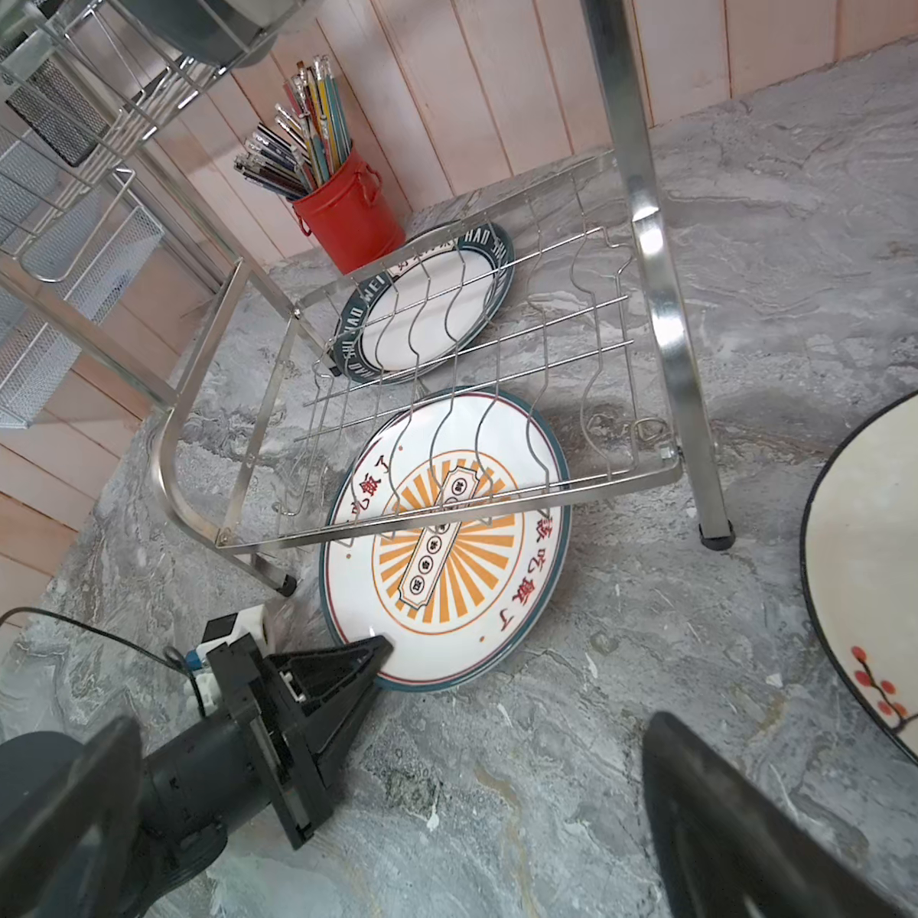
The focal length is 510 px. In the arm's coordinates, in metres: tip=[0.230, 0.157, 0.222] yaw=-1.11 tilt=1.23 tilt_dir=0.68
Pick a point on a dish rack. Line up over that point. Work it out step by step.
Dish rack: pixel (645, 238)
Where the gripper would land: (634, 840)
Gap right in the picture ~ 0.089 m
Gap up in the picture ~ 0.170 m
Picture right, in the arm's axes = (cos(yaw), sin(yaw)) = (cos(-1.11), sin(-1.11)) = (0.445, -0.896)
Picture up, in the arm's axes = (-sin(yaw), cos(yaw)) = (0.896, 0.445)
Move = gap right * picture right + gap up * picture up = 0.089 * (0.445, -0.896) + 0.170 * (0.896, 0.445) = (0.192, -0.004) m
New position = tip + move = (0.230, 0.157) + (0.192, -0.004) = (0.422, 0.153) m
Distance to move = sqrt(0.192**2 + (-0.004)**2) = 0.192 m
Lined up before the move (within 0.02 m)? 0.192 >= 0.02, so no
